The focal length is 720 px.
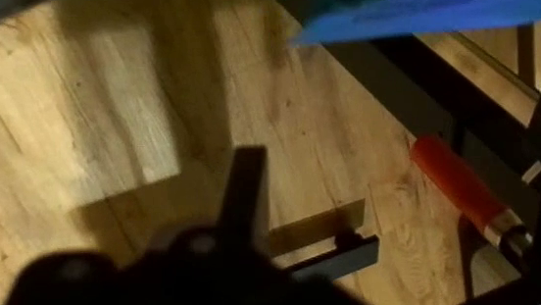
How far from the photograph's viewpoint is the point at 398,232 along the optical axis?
167.6 centimetres

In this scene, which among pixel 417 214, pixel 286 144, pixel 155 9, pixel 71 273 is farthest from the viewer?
pixel 417 214

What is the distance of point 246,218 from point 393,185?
1.479m

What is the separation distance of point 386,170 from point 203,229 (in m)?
1.445

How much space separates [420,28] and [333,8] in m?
0.024

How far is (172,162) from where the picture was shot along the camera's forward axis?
4.224 ft

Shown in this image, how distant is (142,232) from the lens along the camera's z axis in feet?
4.434

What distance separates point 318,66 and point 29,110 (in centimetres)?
49.0

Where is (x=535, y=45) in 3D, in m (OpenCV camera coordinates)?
(0.508, -0.204, 1.333)

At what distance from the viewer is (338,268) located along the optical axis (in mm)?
1555

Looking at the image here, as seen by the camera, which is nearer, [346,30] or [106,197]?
[346,30]

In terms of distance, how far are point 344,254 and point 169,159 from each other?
0.477m

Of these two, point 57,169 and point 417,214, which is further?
point 417,214

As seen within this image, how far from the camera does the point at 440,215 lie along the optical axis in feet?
5.610

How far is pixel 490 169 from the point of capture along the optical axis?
1.576 feet

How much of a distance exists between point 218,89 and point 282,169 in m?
0.245

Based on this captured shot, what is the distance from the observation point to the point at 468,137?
1.627 feet

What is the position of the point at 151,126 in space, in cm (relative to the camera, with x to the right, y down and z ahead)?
(-19.8, -4.6, 122.6)

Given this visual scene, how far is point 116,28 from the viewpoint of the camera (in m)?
1.099

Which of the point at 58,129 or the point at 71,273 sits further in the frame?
the point at 58,129

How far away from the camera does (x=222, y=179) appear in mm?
1358

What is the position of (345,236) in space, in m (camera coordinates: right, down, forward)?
(0.166, 0.183, 1.585)

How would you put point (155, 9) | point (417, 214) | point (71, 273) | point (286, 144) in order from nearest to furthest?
point (71, 273) < point (155, 9) < point (286, 144) < point (417, 214)
